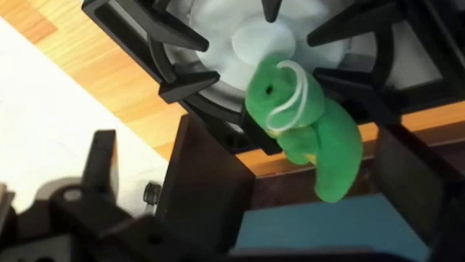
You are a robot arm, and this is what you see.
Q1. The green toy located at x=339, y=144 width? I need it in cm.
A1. 3.1 centimetres

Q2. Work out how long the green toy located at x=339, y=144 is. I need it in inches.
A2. 2.6 inches

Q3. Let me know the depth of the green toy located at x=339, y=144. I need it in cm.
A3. 21.0 centimetres

